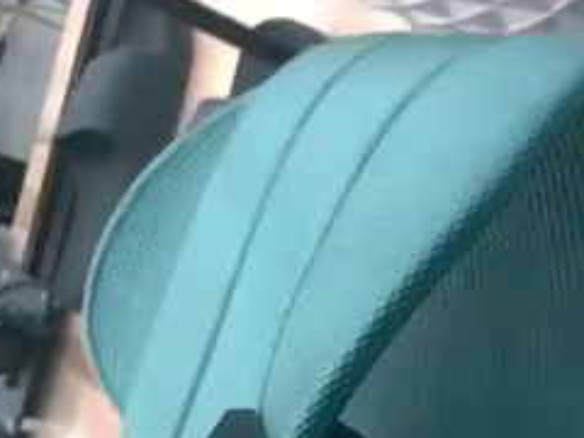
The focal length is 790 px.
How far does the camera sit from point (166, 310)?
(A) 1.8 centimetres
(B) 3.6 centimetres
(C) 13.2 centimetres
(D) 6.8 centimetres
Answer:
C
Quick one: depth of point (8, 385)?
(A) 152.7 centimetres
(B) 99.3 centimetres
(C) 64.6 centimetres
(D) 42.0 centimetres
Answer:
C
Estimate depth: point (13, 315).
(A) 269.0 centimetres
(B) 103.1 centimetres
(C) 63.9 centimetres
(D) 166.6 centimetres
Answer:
C
